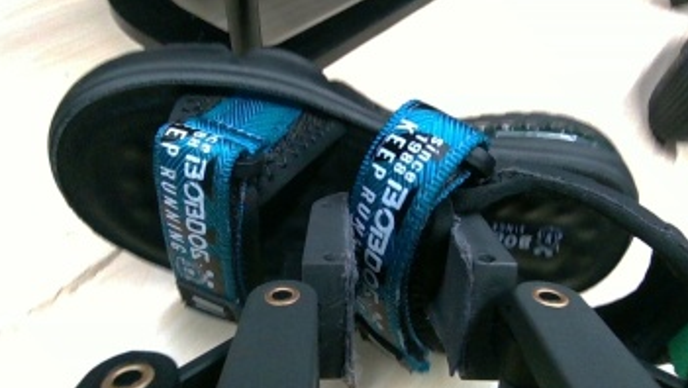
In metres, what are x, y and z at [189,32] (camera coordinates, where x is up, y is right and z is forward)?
(0.108, -0.103, 0.284)

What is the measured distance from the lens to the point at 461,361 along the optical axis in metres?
0.080

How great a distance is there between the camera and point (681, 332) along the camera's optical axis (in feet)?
0.315

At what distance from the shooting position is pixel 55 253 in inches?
7.19

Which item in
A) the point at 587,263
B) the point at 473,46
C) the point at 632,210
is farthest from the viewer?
the point at 473,46

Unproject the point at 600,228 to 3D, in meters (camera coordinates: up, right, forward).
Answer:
(-0.009, 0.066, 0.107)

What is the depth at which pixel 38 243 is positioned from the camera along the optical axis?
0.185 metres

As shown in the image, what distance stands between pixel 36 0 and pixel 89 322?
0.895ft

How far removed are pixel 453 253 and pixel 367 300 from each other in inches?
1.07

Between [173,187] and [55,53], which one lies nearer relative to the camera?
[173,187]

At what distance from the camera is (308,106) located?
0.107m

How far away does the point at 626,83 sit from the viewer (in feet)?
0.984

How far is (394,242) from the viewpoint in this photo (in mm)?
91

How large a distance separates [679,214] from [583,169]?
17.3cm

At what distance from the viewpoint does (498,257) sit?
7.7 cm

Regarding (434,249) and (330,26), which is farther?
(330,26)

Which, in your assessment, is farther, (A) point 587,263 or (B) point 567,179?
(A) point 587,263

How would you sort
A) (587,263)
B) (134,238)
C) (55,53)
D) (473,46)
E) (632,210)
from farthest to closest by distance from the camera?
(473,46) → (55,53) → (134,238) → (587,263) → (632,210)

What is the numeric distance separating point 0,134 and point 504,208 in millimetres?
253

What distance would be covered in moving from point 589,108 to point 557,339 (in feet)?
0.866

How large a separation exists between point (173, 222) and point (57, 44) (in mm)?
249

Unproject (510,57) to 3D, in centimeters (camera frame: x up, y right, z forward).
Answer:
(10.0, 12.2, 30.9)

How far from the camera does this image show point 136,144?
0.119 meters
